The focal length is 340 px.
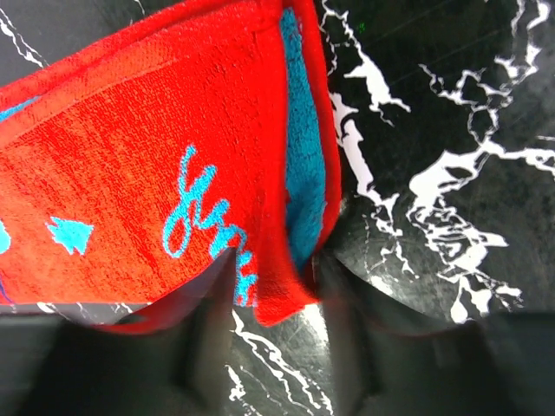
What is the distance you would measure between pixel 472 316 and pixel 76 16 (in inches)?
7.76

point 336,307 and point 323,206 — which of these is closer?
point 336,307

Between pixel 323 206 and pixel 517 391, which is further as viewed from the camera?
pixel 323 206

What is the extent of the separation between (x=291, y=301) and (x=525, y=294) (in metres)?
0.092

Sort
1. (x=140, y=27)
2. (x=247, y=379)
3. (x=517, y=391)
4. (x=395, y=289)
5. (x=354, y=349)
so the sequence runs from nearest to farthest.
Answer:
(x=517, y=391)
(x=354, y=349)
(x=140, y=27)
(x=395, y=289)
(x=247, y=379)

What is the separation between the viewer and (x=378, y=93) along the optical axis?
106mm

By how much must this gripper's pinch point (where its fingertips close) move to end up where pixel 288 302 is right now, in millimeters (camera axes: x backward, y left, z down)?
(5, -5, 19)

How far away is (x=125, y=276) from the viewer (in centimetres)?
19.8

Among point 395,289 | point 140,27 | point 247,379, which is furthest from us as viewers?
point 247,379

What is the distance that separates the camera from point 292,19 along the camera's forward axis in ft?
0.321

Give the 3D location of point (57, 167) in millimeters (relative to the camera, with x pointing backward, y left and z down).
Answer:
(-162, 108, -21)

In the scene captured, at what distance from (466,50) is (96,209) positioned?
169 millimetres

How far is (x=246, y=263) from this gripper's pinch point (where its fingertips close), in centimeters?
1.5

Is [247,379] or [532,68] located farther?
[247,379]

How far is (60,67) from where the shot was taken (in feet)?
0.436

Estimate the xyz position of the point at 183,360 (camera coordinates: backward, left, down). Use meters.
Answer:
(-0.062, 0.018, 0.027)

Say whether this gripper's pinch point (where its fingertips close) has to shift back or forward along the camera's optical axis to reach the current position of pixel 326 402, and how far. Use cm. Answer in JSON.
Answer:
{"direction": "forward", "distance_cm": 7.4}

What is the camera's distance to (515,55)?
9.0cm

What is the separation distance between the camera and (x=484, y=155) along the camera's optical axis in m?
0.107

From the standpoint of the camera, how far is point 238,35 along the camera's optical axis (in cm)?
10.3

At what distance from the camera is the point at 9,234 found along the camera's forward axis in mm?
210

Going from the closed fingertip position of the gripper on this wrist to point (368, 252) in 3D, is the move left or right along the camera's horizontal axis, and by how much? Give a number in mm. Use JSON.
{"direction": "right", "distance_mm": 38}

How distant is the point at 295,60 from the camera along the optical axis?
10.2 cm

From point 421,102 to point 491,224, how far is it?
0.168 ft

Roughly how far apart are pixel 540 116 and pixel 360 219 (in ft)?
0.214

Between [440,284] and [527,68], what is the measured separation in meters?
0.086

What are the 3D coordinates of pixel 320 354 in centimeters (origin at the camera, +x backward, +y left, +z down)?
(-19.5, -2.3, 8.2)
